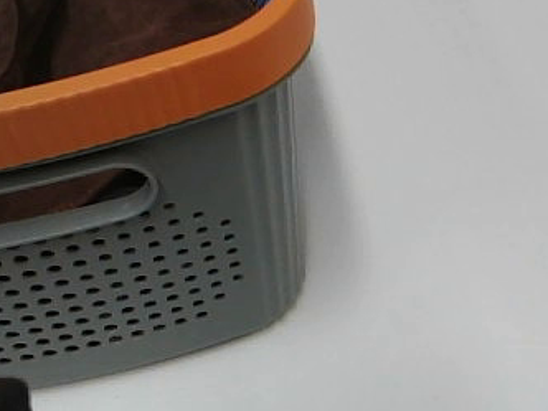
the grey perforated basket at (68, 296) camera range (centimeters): 34.9
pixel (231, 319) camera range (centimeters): 40.1
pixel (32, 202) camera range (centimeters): 31.4
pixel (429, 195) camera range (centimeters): 47.6
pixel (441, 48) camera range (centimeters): 56.4
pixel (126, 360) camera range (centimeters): 40.4
